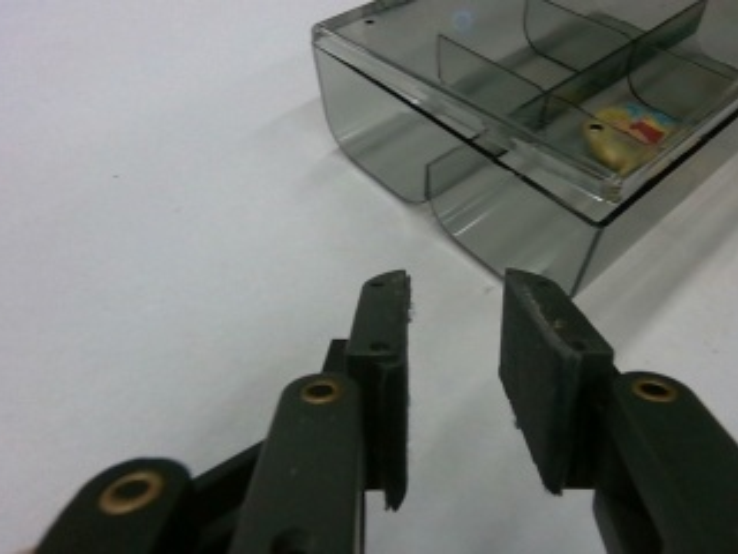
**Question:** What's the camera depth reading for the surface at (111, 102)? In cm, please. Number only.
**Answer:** 24.9

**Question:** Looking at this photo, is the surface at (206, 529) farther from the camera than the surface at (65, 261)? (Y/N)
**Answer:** N

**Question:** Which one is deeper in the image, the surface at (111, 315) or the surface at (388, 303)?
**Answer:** surface at (111, 315)

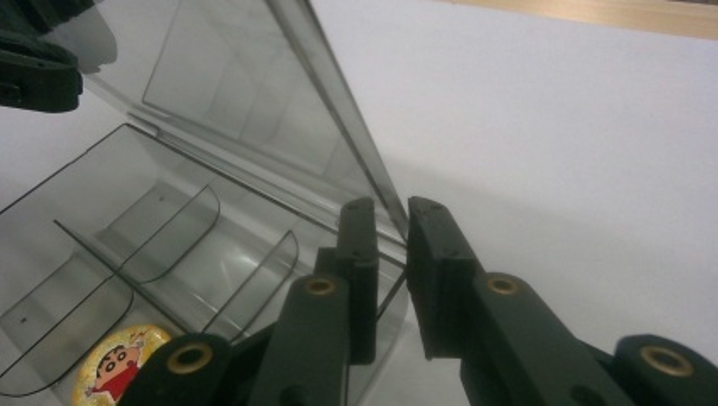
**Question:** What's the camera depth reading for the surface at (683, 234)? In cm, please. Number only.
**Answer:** 17.5

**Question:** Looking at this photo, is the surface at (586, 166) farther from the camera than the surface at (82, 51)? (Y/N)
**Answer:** Y

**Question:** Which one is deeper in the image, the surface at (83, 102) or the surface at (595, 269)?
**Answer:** surface at (83, 102)

